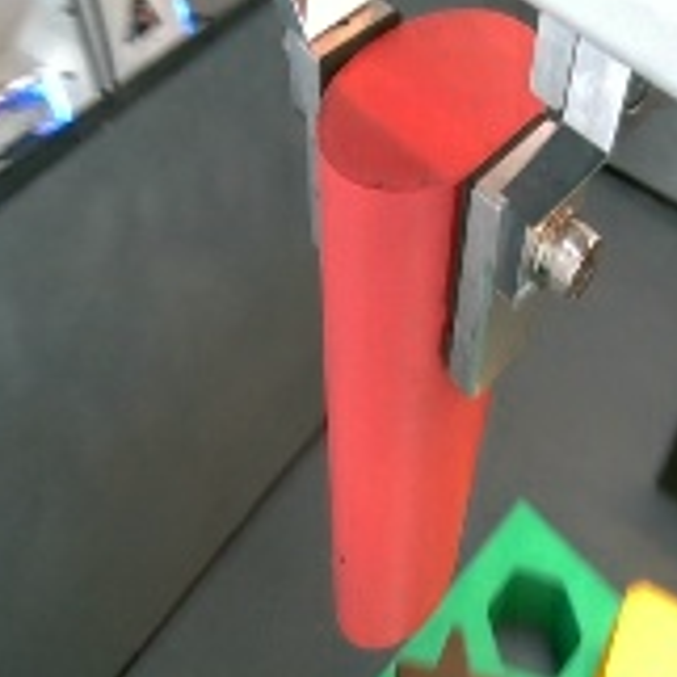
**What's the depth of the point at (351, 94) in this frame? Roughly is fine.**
14 cm.

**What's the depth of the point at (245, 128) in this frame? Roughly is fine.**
48 cm.

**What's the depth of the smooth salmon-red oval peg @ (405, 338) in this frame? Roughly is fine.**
15 cm.

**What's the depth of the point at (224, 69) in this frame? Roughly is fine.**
47 cm.

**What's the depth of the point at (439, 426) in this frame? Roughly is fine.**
17 cm.

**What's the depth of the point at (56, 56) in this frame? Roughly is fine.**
64 cm.

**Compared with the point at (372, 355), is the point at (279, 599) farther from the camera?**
Yes.

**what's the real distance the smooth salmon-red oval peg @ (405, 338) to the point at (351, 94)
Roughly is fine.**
4 cm.

